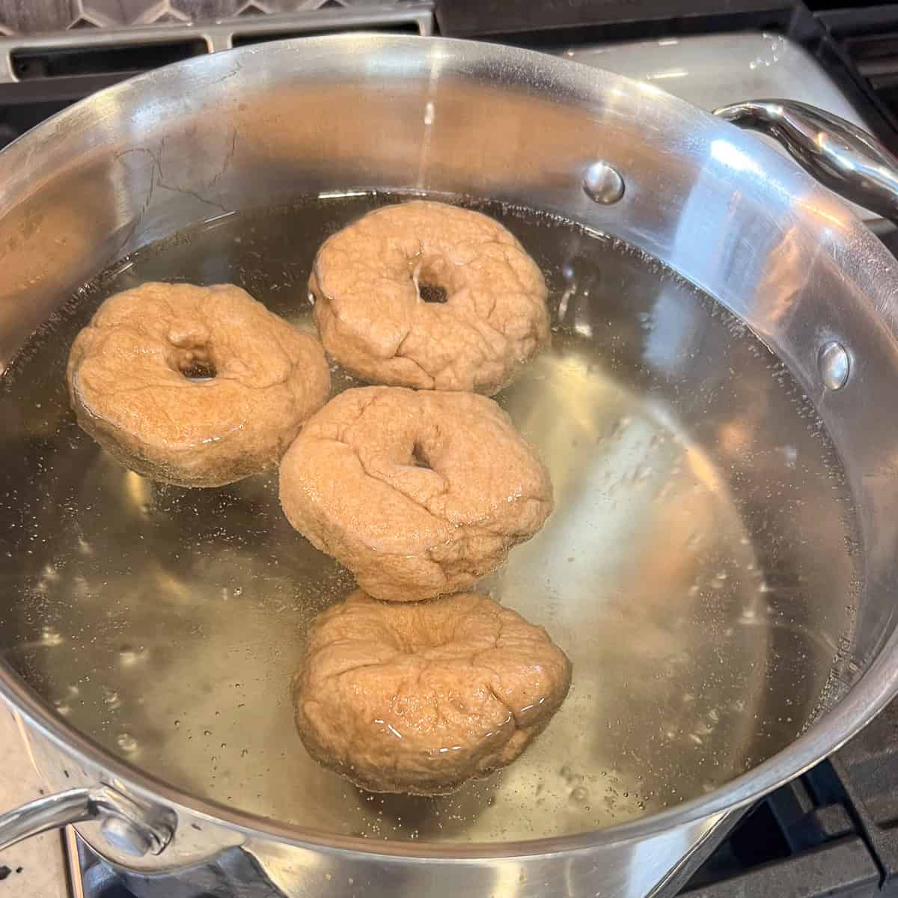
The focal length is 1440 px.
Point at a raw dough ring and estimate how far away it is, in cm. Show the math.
Location: (426, 691)
Opposite edges: (296, 705), (569, 675)
Span in the image = sqrt((569 - 296)^2 + (705 - 675)^2) = 275 px
Physical span ≈ 9.7 cm
Depth = focal length * physical span / span in the image = 1440 * 9.7 / 275 = 50.8 cm
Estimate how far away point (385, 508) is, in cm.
53.8
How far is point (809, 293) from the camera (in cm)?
60.8
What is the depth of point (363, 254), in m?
0.613
